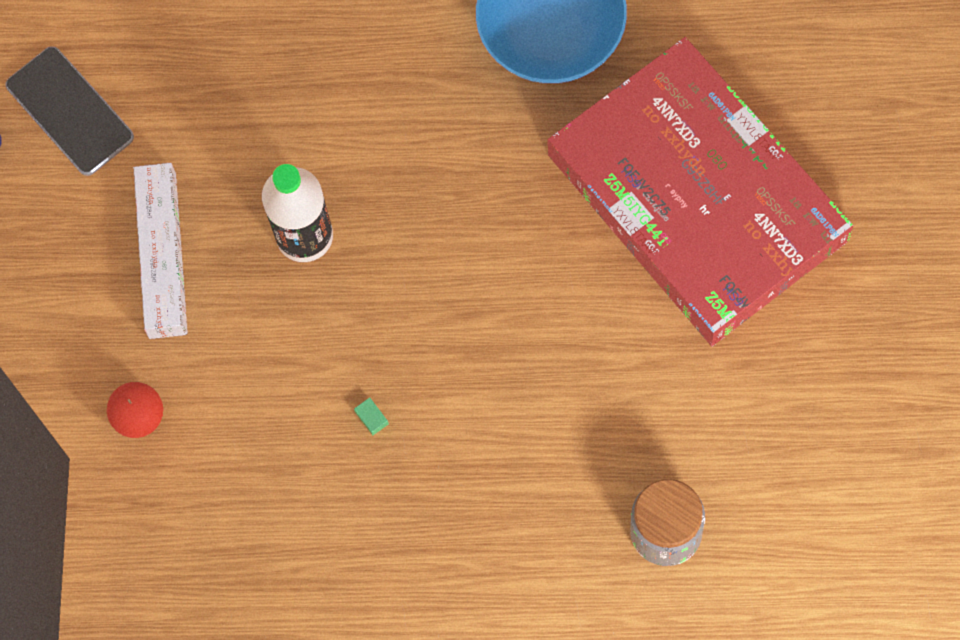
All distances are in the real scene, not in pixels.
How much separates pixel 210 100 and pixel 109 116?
12.0cm

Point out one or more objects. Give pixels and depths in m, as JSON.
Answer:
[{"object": "box", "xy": [699, 190], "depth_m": 2.936}, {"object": "phone", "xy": [69, 111], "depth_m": 3.048}]

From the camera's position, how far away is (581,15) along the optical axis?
3.06 meters

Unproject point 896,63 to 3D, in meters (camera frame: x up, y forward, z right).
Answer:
(0.300, 3.032, 0.487)

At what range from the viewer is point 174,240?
2.96m

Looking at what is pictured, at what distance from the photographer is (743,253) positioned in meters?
2.91

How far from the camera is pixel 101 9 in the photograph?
10.155 ft

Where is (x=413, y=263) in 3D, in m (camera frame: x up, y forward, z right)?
(0.065, 2.981, -0.077)

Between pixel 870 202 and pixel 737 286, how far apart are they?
205mm

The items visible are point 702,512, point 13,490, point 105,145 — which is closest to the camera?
point 13,490

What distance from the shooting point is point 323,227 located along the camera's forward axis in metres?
2.93

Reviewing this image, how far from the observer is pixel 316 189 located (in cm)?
286.4

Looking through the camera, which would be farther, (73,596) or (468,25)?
(468,25)

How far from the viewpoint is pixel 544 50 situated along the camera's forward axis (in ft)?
10.01

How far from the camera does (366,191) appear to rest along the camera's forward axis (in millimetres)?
3010

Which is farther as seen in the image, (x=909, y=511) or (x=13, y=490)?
(x=909, y=511)

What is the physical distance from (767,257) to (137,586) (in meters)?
0.79

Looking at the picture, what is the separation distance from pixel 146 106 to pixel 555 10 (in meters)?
0.50
